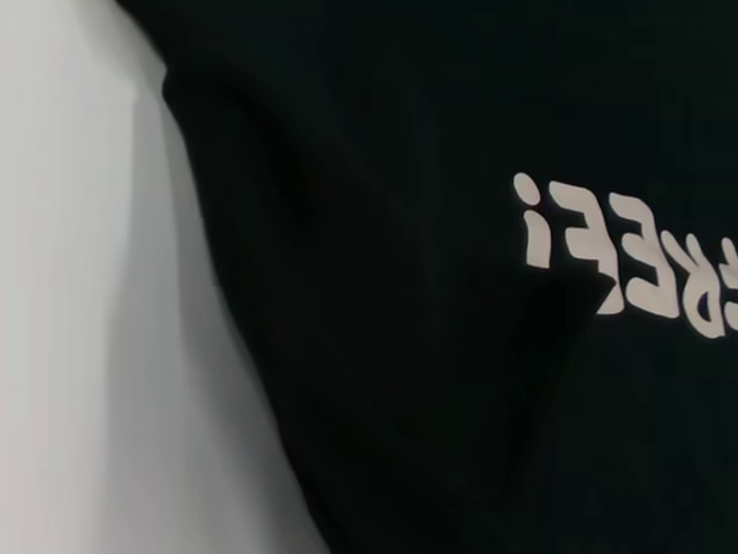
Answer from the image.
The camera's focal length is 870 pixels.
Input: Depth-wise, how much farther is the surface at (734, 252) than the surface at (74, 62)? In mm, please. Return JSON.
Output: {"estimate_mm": 205}
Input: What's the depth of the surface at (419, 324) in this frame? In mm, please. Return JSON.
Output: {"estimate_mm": 244}
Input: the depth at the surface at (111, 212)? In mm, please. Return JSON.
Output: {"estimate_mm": 207}
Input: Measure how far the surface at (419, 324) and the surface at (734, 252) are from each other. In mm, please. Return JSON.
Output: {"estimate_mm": 238}
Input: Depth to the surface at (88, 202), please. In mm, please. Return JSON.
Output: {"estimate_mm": 204}
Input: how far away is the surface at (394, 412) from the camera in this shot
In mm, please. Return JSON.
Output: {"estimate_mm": 229}
